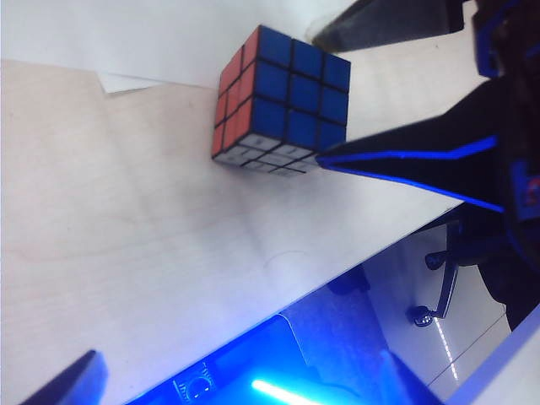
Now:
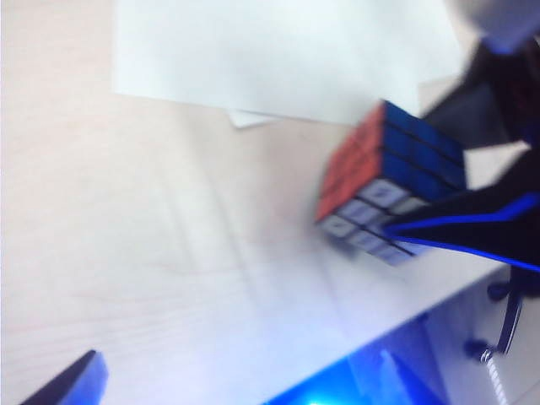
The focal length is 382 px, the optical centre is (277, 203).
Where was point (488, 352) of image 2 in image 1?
[429, 314]
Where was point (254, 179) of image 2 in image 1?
[132, 151]
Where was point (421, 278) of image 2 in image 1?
[326, 248]
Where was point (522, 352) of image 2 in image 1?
[461, 313]
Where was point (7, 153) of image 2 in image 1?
out of view
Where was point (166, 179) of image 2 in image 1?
[19, 153]
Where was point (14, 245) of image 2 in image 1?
out of view
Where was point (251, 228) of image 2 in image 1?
[131, 205]
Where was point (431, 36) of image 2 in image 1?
out of view
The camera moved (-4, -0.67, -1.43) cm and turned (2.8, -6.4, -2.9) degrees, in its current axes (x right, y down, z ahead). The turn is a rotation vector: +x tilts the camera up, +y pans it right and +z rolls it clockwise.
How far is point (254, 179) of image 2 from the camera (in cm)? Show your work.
In image 1: (132, 151)
Lens distortion: small
Corrected for the turn = (132, 151) rotated by (-2.8, 6.4, 2.9) degrees = (182, 165)
Disparity in x = 182 - 254 = -72 px
Pixels from centre = 182 - 277 = -95 px
Depth = (focal length × move right - pixels from centre × move ahead) / disparity = (382 × (-4) - (-95) × (-1.43)) / (-72) = (-1528 - 135.85) / (-72) = -1663.85 / (-72) = 23.1 cm
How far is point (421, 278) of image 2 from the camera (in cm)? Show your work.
In image 1: (326, 248)
Lens distortion: small
Corrected for the turn = (326, 248) rotated by (-2.8, 6.4, 2.9) degrees = (368, 272)
Disparity in x = 368 - 421 = -53 px
Pixels from centre = 368 - 277 = 91 px
Depth = (focal length × move right - pixels from centre × move ahead) / disparity = (382 × (-4) - 91 × (-1.43)) / (-53) = (-1528 - (-130.13)) / (-53) = -1397.87 / (-53) = 26.4 cm
